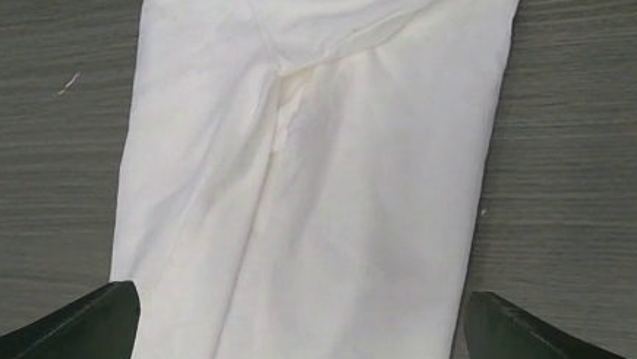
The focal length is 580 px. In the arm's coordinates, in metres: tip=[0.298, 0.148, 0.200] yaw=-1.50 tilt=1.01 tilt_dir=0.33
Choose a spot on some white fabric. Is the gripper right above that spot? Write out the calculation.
White fabric: pixel (327, 21)
Where the gripper would land: (427, 292)
Gap right in the image: about -0.051 m
Gap up in the image: about 0.153 m
Image right, in the arm's axes = (cos(yaw), sin(yaw)) = (cos(-1.50), sin(-1.50)) = (0.071, -0.997)
Image up, in the arm's axes = (-sin(yaw), cos(yaw)) = (0.997, 0.071)
Move = gap right * image right + gap up * image up = -0.051 * (0.071, -0.997) + 0.153 * (0.997, 0.071) = (0.149, 0.062) m
Target = tip + move = (0.298, 0.148) + (0.149, 0.062) = (0.447, 0.210) m
Distance to move = sqrt(0.149^2 + 0.062^2) = 0.161 m
Lined up (within 0.02 m)? 0.161 >= 0.02, so no
